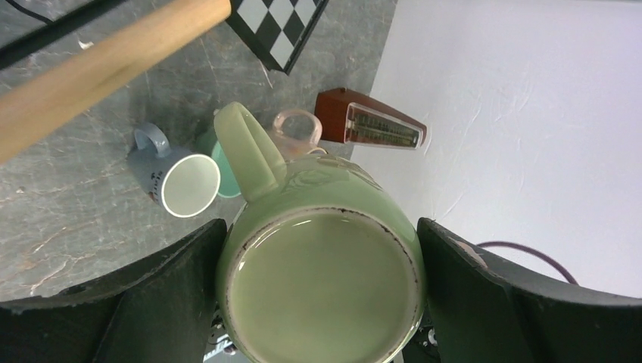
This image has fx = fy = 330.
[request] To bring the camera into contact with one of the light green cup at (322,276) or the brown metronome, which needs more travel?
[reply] The brown metronome.
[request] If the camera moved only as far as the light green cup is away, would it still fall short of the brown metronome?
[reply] Yes.
